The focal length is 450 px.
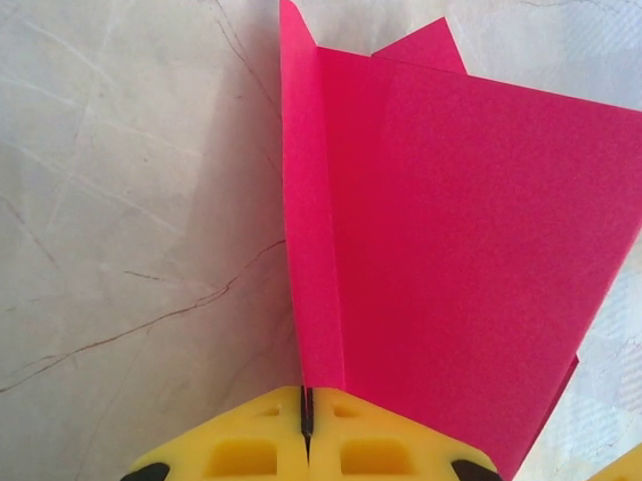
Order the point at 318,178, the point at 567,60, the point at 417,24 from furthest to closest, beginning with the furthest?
the point at 567,60 → the point at 417,24 → the point at 318,178

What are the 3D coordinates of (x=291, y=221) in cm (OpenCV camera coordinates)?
(-0.7, -0.4, 10.1)

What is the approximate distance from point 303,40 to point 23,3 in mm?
56

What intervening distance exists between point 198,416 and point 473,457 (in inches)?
2.20

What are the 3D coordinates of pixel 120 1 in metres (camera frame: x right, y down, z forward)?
(-0.035, -0.042, 0.076)

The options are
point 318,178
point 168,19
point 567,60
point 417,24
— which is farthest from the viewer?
point 567,60

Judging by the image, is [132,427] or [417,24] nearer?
[132,427]

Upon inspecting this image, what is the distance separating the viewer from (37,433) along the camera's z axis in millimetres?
72

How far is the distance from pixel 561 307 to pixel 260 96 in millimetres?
88

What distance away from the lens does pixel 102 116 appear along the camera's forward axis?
0.076 m

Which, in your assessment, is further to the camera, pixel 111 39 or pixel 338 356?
pixel 338 356

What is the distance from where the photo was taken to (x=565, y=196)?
4.24 inches

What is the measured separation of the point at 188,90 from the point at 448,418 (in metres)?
0.101

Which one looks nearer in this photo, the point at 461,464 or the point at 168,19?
the point at 461,464

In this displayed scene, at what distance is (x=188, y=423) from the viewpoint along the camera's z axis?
9.1 centimetres

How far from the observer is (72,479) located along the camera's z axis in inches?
3.01

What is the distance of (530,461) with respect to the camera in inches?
8.38

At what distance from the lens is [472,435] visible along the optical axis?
0.117 m

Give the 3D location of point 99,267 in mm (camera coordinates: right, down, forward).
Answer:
(-39, 5, 77)

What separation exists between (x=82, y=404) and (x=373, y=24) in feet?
0.364

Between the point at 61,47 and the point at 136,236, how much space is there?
0.110 ft

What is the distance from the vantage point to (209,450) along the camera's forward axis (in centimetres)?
6.6

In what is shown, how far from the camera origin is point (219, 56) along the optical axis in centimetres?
9.0
